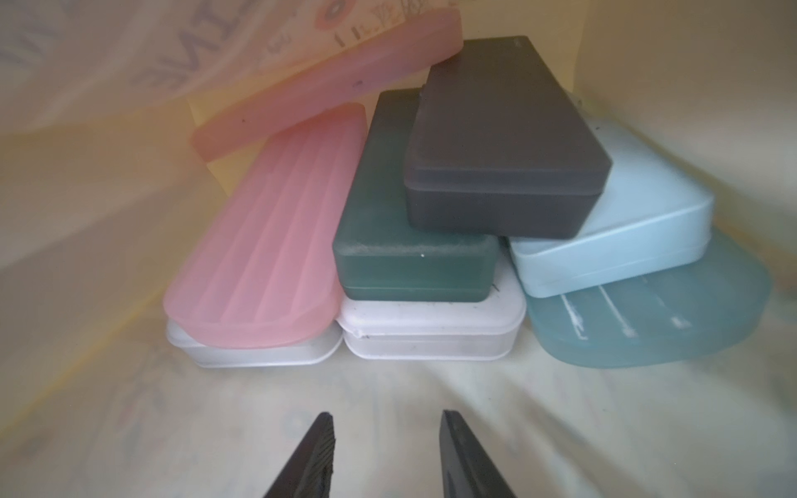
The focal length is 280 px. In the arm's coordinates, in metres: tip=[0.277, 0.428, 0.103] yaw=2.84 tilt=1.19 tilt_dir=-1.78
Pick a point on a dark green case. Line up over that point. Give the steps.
Dark green case: pixel (404, 241)
Spot straight below the gripper: (419, 458)
Error right in the picture ≈ 0.011 m (measured in the arm's xy plane; from this camera angle, the point appears left of the landing spot)
Error up in the picture ≈ 0.062 m
Picture right, in the arm's axes = (cos(yaw), sin(yaw)) = (cos(2.84), sin(2.84)) = (-0.955, 0.297)
Picture up, in the arm's axes = (-sin(yaw), cos(yaw)) = (-0.297, -0.955)
Move = error right × picture right + error up × picture up = 0.011 × (-0.955, 0.297) + 0.062 × (-0.297, -0.955) = (-0.029, -0.056) m
Target = tip + move = (0.277, 0.428) + (-0.029, -0.056) = (0.248, 0.372) m
Length of the move = √((-0.029)² + (-0.056)²) = 0.063 m
Already lined up (within 0.02 m)? 0.063 ≥ 0.02, so no
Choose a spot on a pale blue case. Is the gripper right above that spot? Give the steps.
Pale blue case: pixel (612, 224)
Spot straight below the gripper: (419, 458)
Error right in the picture ≈ 0.097 m
Error up in the picture ≈ 0.065 m
Picture right, in the arm's axes = (cos(yaw), sin(yaw)) = (cos(2.84), sin(2.84)) = (-0.955, 0.297)
Picture up, in the arm's axes = (-sin(yaw), cos(yaw)) = (-0.297, -0.955)
Move = error right × picture right + error up × picture up = 0.097 × (-0.955, 0.297) + 0.065 × (-0.297, -0.955) = (-0.112, -0.033) m
Target = tip + move = (0.277, 0.428) + (-0.112, -0.033) = (0.165, 0.395) m
Length of the move = √((-0.112)² + (-0.033)²) = 0.117 m
Lined up (within 0.02 m)? 0.117 ≥ 0.02, so no
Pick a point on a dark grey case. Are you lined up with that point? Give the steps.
Dark grey case: pixel (504, 141)
Spot straight below the gripper: (419, 458)
Error right in the picture ≈ 0.057 m
Error up in the picture ≈ 0.086 m
Picture right, in the arm's axes = (cos(yaw), sin(yaw)) = (cos(2.84), sin(2.84)) = (-0.955, 0.297)
Picture up, in the arm's axes = (-sin(yaw), cos(yaw)) = (-0.297, -0.955)
Move = error right × picture right + error up × picture up = 0.057 × (-0.955, 0.297) + 0.086 × (-0.297, -0.955) = (-0.080, -0.065) m
Target = tip + move = (0.277, 0.428) + (-0.080, -0.065) = (0.197, 0.363) m
Length of the move = √((-0.080)² + (-0.065)²) = 0.103 m
Lined up (within 0.02 m)? 0.103 ≥ 0.02, so no
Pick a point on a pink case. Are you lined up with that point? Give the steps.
Pink case: pixel (267, 241)
Spot straight below the gripper: (419, 458)
Error right in the picture ≈ -0.069 m
Error up in the picture ≈ 0.088 m
Picture right, in the arm's axes = (cos(yaw), sin(yaw)) = (cos(2.84), sin(2.84)) = (-0.955, 0.297)
Picture up, in the arm's axes = (-sin(yaw), cos(yaw)) = (-0.297, -0.955)
Move = error right × picture right + error up × picture up = -0.069 × (-0.955, 0.297) + 0.088 × (-0.297, -0.955) = (0.040, -0.105) m
Target = tip + move = (0.277, 0.428) + (0.040, -0.105) = (0.317, 0.323) m
Length of the move = √(0.040² + (-0.105)²) = 0.112 m
Lined up (within 0.02 m)? 0.112 ≥ 0.02, so no
